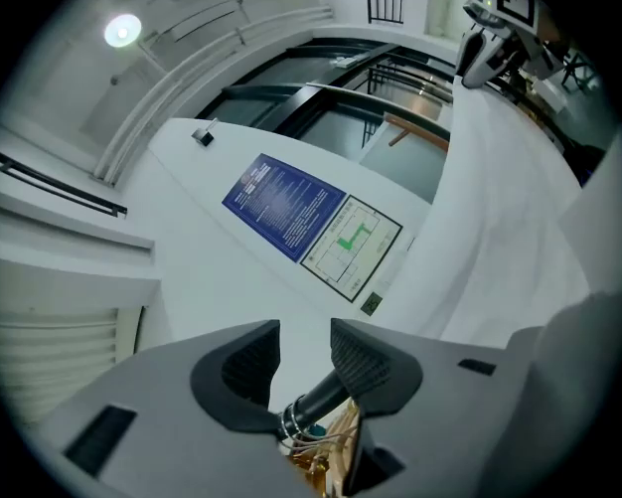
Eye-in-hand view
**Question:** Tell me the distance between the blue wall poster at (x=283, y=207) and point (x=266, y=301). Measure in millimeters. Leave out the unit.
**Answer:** 347

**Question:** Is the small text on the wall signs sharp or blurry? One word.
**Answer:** Blurry

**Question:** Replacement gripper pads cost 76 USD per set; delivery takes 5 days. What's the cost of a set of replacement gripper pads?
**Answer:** A set of replacement gripper pads costs 76 USD.

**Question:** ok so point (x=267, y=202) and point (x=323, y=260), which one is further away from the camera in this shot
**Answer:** point (x=267, y=202)

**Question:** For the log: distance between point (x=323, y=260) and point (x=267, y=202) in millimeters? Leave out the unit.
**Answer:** 312

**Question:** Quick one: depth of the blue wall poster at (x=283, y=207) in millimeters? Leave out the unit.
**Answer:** 538

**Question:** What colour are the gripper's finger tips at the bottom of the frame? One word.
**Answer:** Black

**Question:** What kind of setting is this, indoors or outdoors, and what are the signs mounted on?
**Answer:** Indoors, on a white wall

